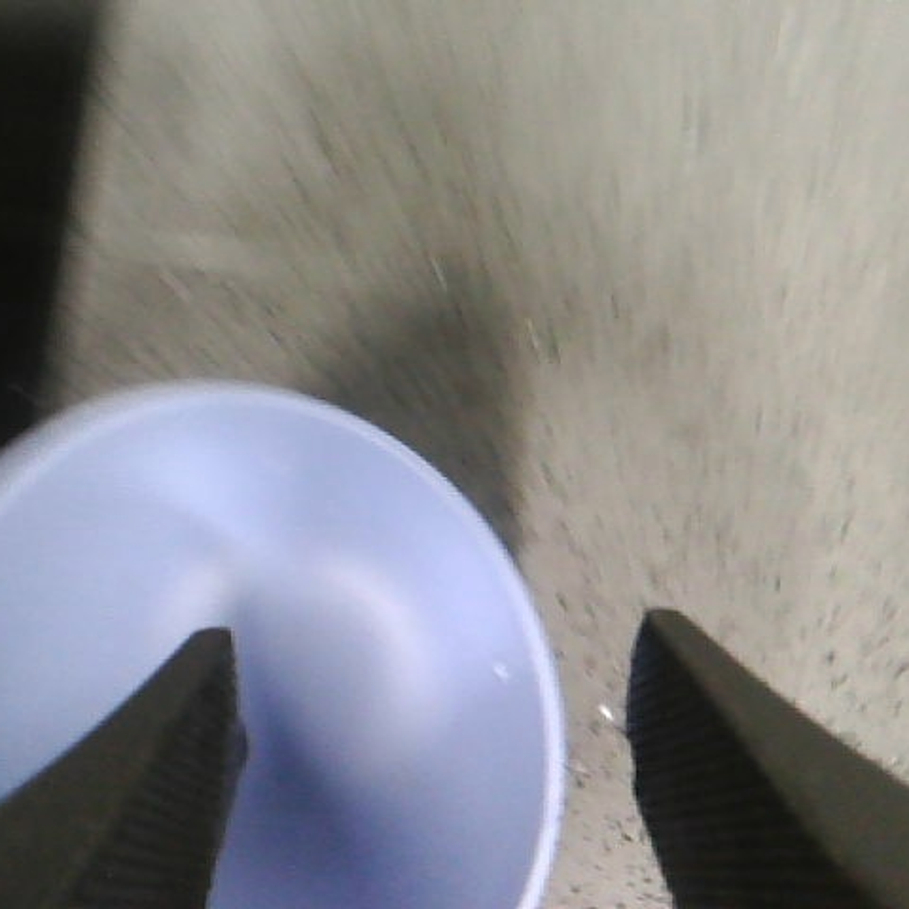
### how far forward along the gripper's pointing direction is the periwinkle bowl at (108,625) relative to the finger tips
124 mm

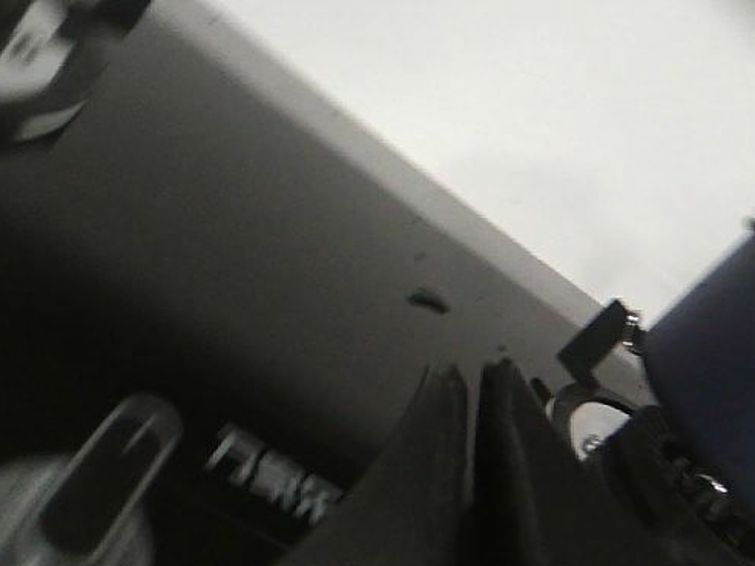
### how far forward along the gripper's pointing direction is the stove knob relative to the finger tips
53 mm

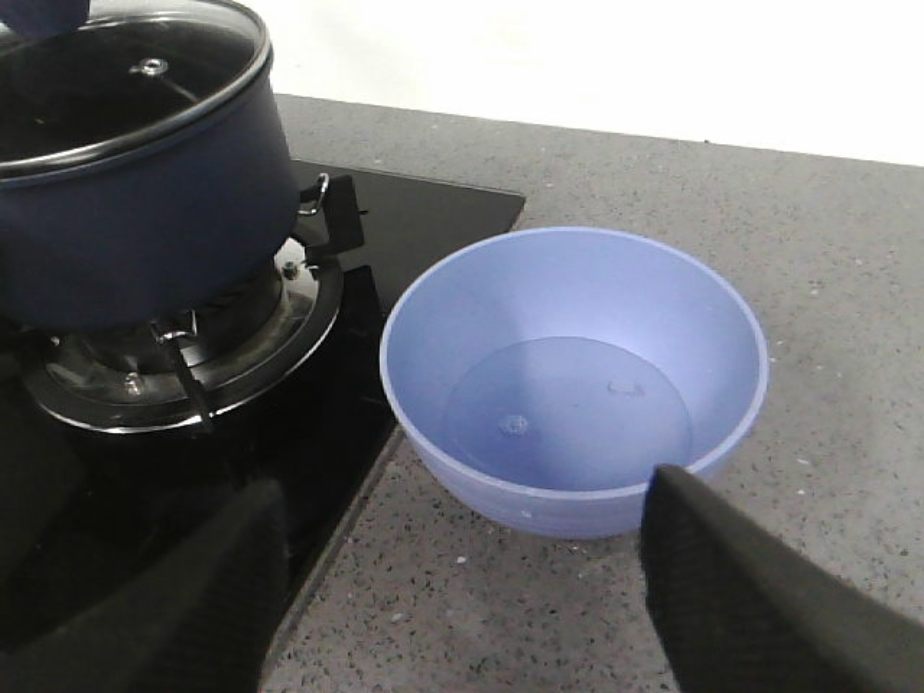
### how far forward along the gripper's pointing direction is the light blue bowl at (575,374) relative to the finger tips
208 mm

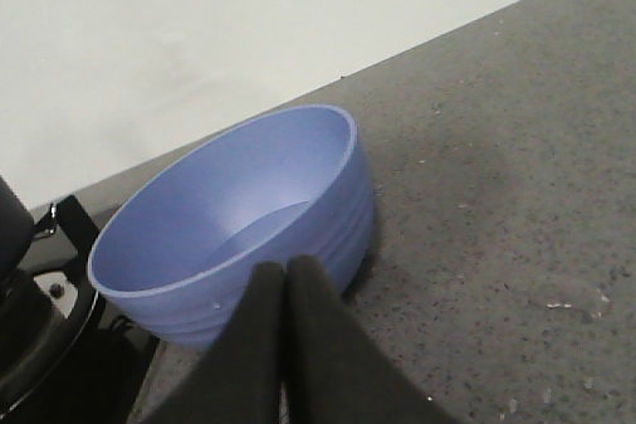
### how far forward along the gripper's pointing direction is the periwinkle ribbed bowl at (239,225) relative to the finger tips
231 mm

